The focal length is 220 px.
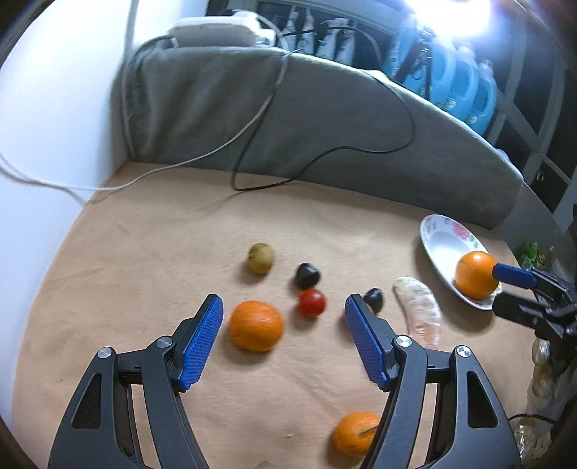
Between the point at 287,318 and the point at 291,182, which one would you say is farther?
the point at 291,182

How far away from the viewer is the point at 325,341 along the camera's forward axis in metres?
0.172

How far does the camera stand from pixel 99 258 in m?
0.171

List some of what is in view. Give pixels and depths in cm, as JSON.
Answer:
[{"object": "orange", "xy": [256, 325], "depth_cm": 14.3}, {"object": "tan cloth", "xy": [144, 253], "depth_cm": 19.3}]

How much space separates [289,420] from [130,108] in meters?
0.407

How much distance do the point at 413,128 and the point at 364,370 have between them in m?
0.326

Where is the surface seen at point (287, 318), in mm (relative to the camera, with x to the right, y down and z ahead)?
(3, 67, 182)

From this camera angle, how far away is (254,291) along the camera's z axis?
0.194 metres

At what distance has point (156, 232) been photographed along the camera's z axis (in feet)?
0.701

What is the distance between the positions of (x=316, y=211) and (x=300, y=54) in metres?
0.218

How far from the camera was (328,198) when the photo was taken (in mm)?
321

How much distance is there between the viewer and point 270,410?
0.123 meters

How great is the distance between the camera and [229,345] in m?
0.154

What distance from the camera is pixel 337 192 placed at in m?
0.337

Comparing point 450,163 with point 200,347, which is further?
point 450,163

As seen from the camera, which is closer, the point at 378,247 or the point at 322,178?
the point at 378,247

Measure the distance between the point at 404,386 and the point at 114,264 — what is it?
242mm

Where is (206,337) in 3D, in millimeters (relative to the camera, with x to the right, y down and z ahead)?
(-35, 44, 88)
